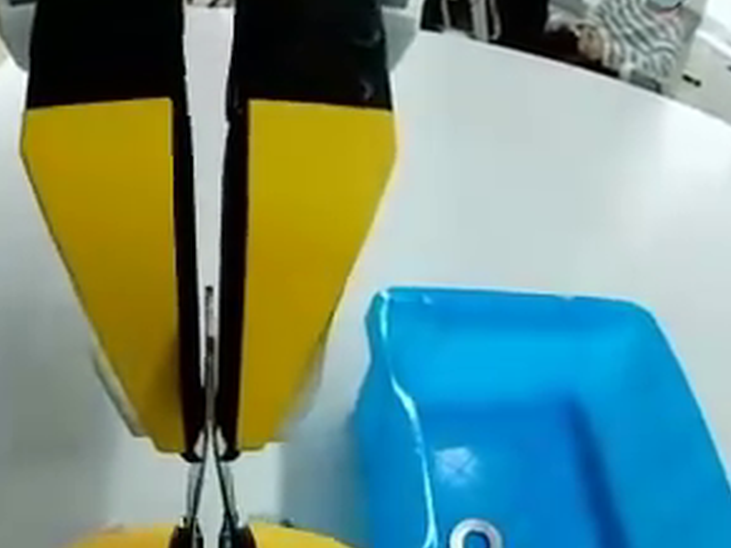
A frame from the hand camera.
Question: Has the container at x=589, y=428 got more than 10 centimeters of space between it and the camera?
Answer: yes

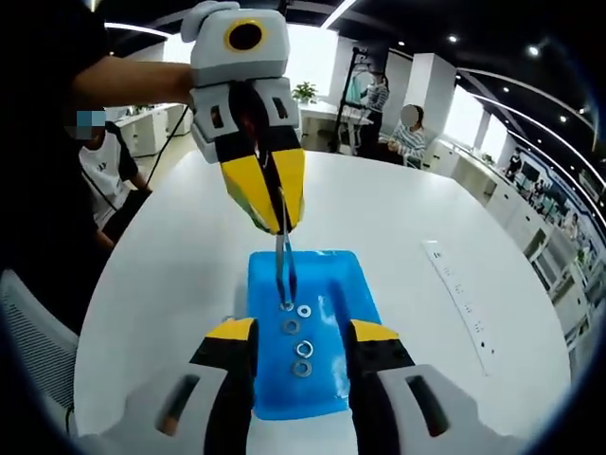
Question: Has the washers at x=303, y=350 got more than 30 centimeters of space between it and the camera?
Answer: no

